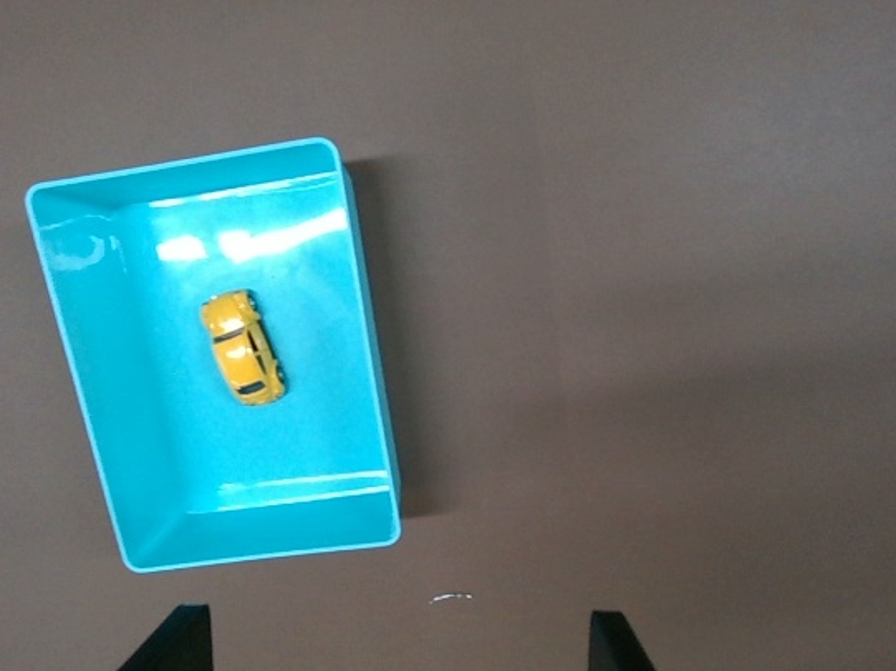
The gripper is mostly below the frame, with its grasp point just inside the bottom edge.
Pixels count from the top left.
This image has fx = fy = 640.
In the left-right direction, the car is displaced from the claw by 165 millimetres left.
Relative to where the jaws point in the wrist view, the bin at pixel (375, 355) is 70 millimetres up.
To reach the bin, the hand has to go left.
